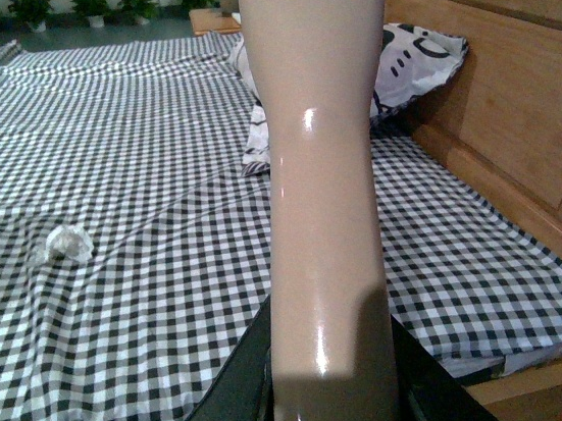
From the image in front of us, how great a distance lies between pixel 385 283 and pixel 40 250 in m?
0.556

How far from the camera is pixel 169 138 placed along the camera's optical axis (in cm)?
84.2

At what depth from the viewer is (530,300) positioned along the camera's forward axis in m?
0.461

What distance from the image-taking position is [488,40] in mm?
599

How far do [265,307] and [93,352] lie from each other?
0.406m

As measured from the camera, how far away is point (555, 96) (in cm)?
49.9

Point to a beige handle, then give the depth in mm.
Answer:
[321, 172], 84 mm

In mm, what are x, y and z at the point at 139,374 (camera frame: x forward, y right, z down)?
(403, -142, 165)

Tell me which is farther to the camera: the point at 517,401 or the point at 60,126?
the point at 60,126

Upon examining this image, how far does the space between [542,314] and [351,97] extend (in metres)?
0.476

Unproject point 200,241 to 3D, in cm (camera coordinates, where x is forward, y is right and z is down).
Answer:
(56.3, -11.1, 4.2)

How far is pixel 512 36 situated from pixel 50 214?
0.720 meters

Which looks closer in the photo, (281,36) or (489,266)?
(281,36)

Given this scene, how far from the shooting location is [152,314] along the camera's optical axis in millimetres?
462

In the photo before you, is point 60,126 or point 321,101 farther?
point 60,126

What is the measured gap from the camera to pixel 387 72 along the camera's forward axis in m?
0.693

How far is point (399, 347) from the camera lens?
7.8 centimetres

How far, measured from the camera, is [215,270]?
0.517 m
